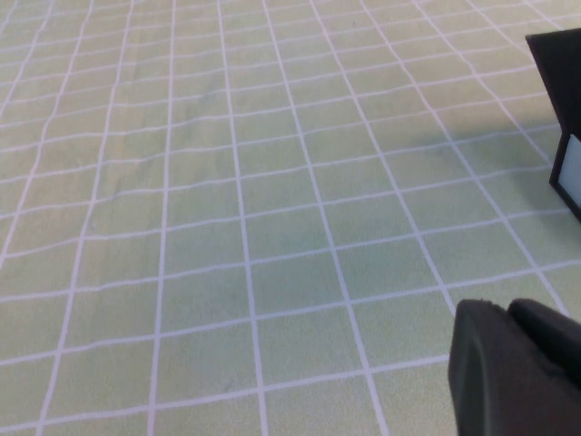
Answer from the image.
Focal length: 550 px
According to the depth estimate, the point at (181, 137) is 401 millimeters from the camera.
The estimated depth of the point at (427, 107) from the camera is 396 millimeters.
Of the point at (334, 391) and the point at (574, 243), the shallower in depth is the point at (334, 391).
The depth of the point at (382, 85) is 427 millimeters.
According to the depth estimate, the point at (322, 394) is 237 millimeters from the camera.
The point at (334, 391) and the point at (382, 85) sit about 267 millimeters from each other.
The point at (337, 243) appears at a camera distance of 304 millimeters.
